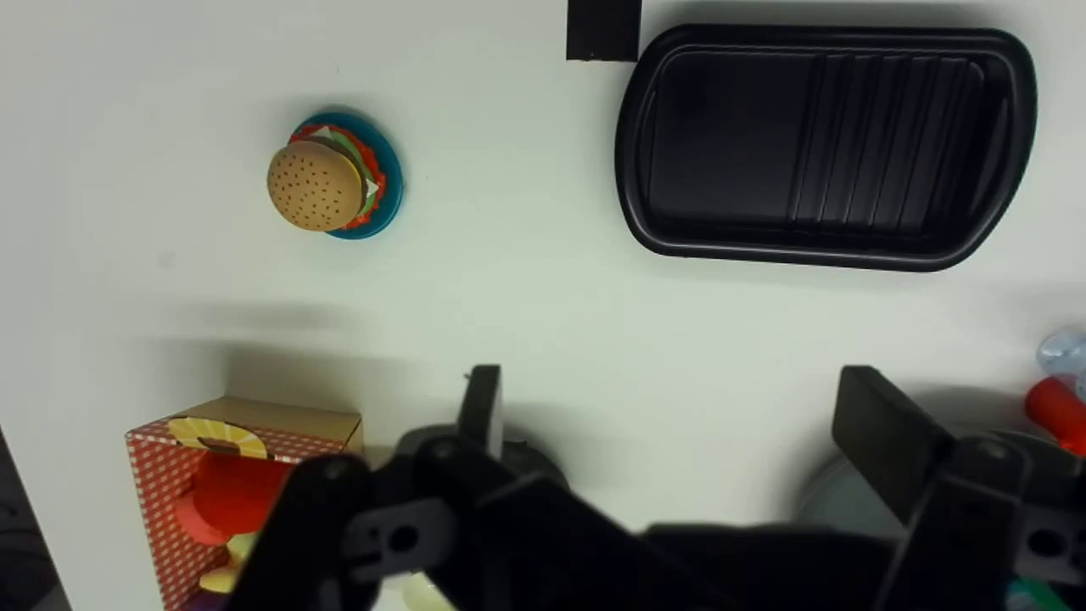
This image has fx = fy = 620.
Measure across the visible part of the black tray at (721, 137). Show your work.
True size: about 26.1 cm
Edges: (615, 145), (1030, 151)
Size in pixels = sqrt((1030 - 615)^2 + (151 - 145)^2) = 415 px
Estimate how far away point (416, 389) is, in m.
0.57
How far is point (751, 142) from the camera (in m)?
0.44
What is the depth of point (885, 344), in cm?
48.1
